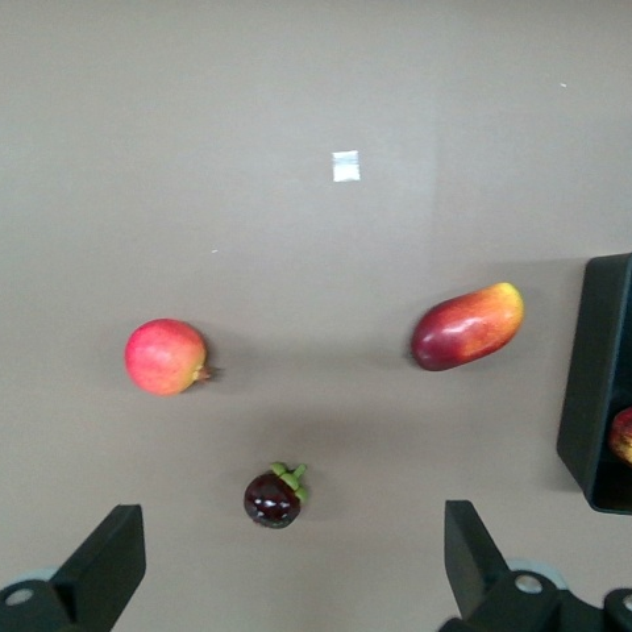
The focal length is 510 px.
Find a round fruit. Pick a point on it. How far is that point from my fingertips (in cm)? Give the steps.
Where the fingertips would meet: at (297, 514), depth ≈ 16.4 cm
Round fruit: at (167, 358), depth ≈ 49.3 cm
Ahead = object depth - fingertip depth = 49.3 - 16.4 = 32.9 cm
Right of the fingertips ≈ -14.6 cm
Down from the fingertips ≈ -2.6 cm
Straight-line distance = √(ahead² + right² + down²) = √(32.9² + (-14.6)² + (-2.6)²) = 36.1 cm
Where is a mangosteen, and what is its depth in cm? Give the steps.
Location: (274, 497)
Edge pixels: (272, 527), (279, 462)
Span in pixels = √((279 - 272)² + (527 - 462)²) = 65 px
Real span ≈ 6.6 cm
Depth = focal length · real span / span in pixels = 510 · 6.6 / 65 = 51.8 cm
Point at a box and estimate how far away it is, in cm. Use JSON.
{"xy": [581, 382], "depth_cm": 50.8}
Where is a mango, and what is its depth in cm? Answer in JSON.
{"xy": [466, 327], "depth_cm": 48.5}
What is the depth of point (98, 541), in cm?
12.5
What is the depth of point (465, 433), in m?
0.559
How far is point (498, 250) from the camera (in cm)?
52.6
